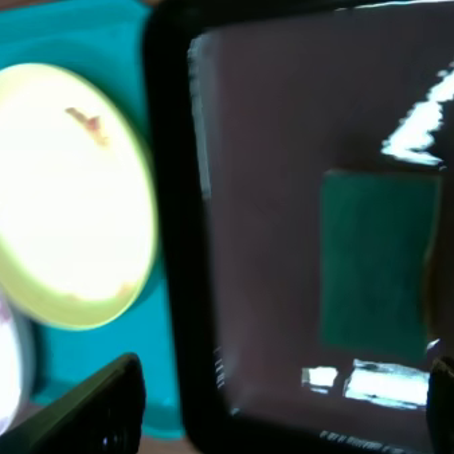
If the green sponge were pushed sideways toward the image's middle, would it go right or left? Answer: Left
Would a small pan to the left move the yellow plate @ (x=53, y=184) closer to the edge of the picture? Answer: No
